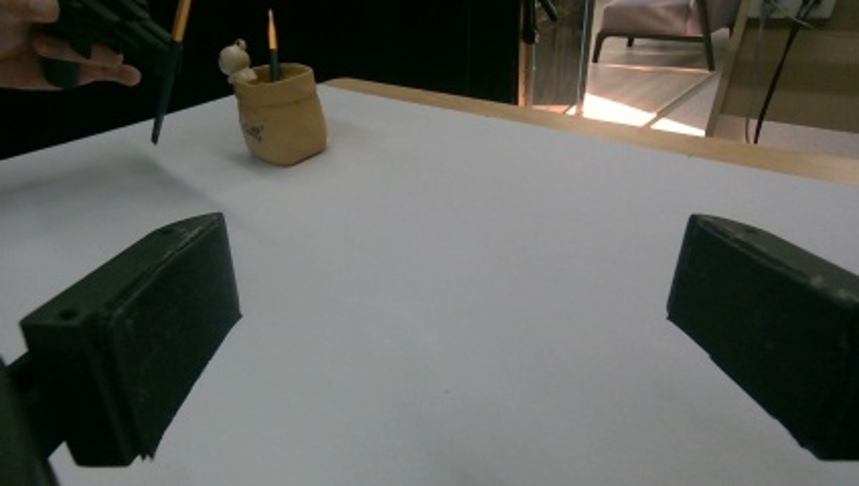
**Ignore everything else; how wide is the cup? A rough figure will do. Spell it out.**
seven centimetres

**What is the distance between the small figurine at column 233, row 59 and the cup at column 282, row 118, measured point to point? A rough figure will do. Spell it out.**
seven centimetres

**distance from camera to the small figurine? A rough figure will do. Spell it out.**
thirty-nine centimetres

